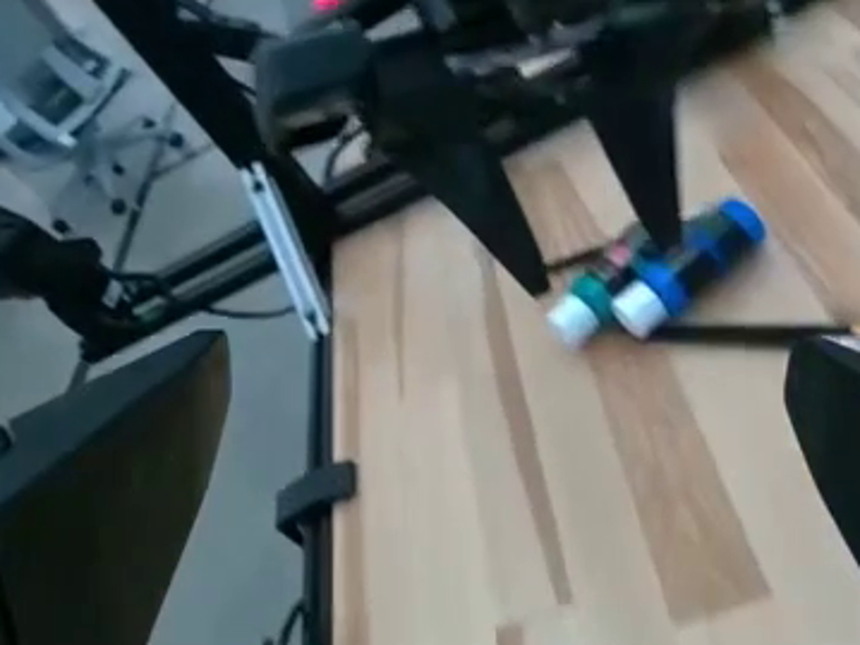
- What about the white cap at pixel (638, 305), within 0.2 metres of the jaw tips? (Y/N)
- N
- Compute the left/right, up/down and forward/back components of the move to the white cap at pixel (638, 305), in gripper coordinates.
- right: 0.105 metres, then down: 0.144 metres, then forward: 0.317 metres
